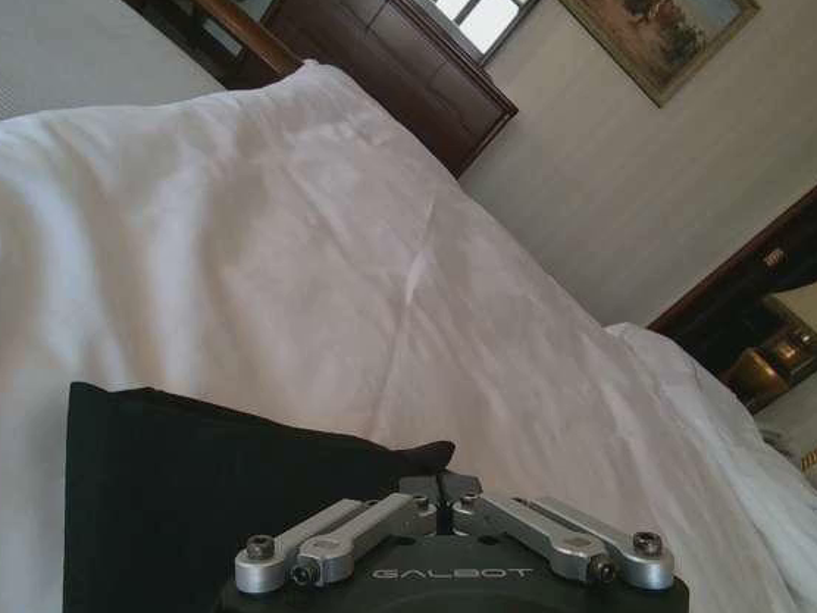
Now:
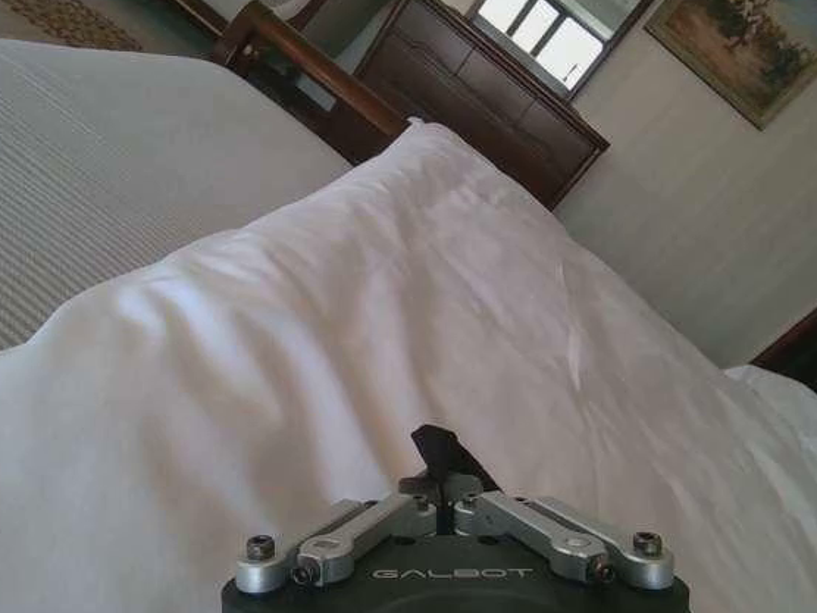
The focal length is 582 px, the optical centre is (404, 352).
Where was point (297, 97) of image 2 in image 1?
[202, 39]
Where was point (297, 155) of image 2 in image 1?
[175, 83]
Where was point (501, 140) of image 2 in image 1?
[414, 99]
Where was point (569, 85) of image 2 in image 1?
[483, 49]
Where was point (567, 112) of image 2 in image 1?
[479, 75]
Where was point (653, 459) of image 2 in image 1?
[478, 371]
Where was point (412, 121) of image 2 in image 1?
[306, 62]
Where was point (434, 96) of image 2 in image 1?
[346, 48]
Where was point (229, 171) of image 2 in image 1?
[86, 86]
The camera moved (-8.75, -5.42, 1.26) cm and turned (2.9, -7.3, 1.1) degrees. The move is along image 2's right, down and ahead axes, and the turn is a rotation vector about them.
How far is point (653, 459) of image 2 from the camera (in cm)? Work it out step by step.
Match in image 1: (478, 371)
Lens distortion: small
With the camera's turn undone = (478, 371) rotated by (-2.9, 7.3, -1.1) degrees = (556, 399)
Parallax in x = 556 - 653 = -97 px
Pixels from centre = 556 - 404 = 152 px
Depth = (focal length * move right - pixels from centre * move ahead) / parallax = (582 * (-8.75) - 152 * 1.26) / (-97) = (-5092.5 - 191.52) / (-97) = -5284.02 / (-97) = 54.5 cm
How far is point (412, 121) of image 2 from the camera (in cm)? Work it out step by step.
Match in image 1: (306, 62)
Lens distortion: small
With the camera's turn undone = (306, 62) rotated by (-2.9, 7.3, -1.1) degrees = (377, 103)
Parallax in x = 377 - 412 = -35 px
Pixels from centre = 377 - 404 = -27 px
Depth = (focal length * move right - pixels from centre * move ahead) / parallax = (582 * (-8.75) - (-27) * 1.26) / (-35) = (-5092.5 - (-34.02)) / (-35) = -5058.48 / (-35) = 144.5 cm
